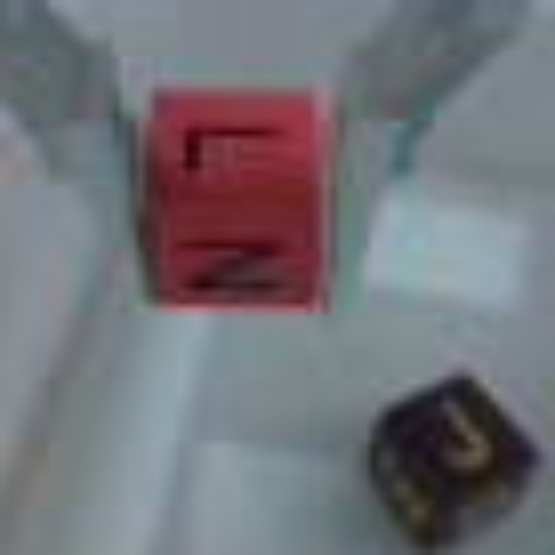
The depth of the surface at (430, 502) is 254 millimeters.
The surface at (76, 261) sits 305 millimeters from the camera.
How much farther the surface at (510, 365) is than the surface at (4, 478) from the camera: 51 millimeters.
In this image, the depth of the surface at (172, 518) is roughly 278 millimeters.
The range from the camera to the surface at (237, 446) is 295 millimeters.
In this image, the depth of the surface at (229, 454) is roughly 293 millimeters.
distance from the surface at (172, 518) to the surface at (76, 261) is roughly 97 millimeters
